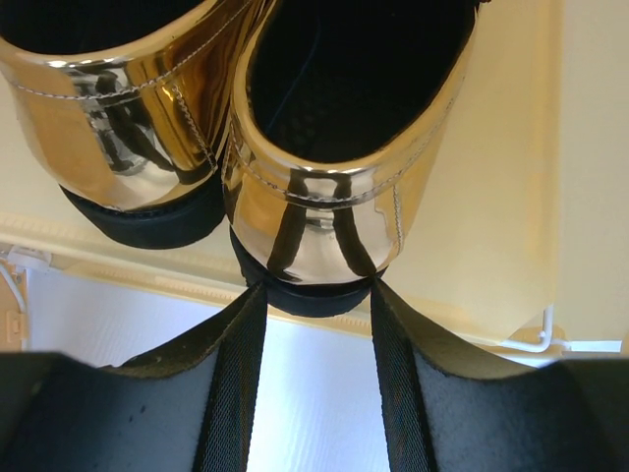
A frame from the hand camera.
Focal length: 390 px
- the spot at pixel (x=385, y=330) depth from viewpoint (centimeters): 10.5
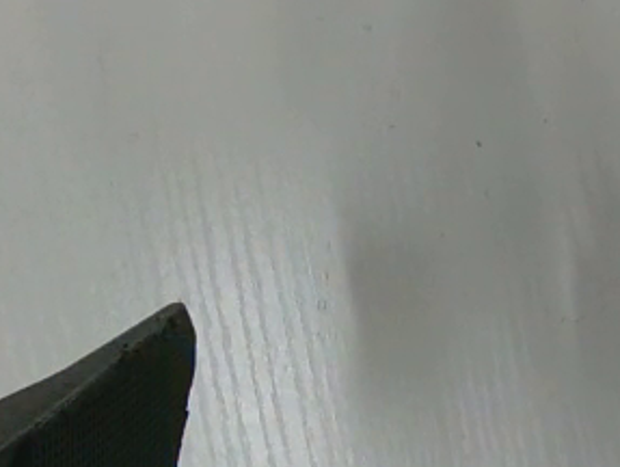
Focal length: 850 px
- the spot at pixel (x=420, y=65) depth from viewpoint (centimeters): 19.4
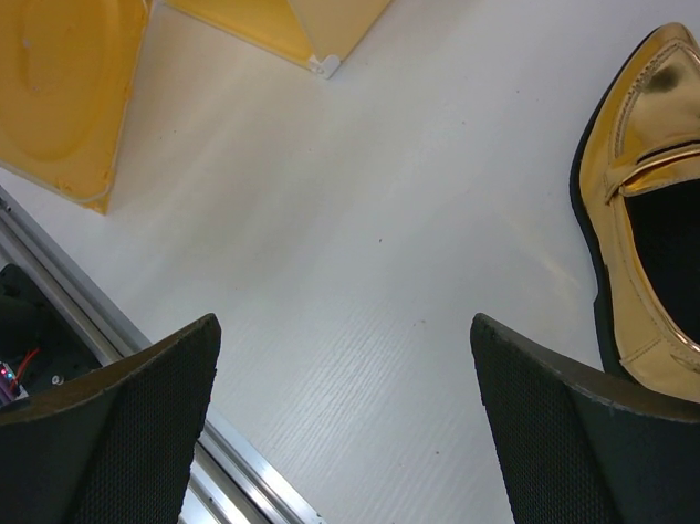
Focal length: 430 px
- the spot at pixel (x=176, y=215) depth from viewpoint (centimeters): 46.5
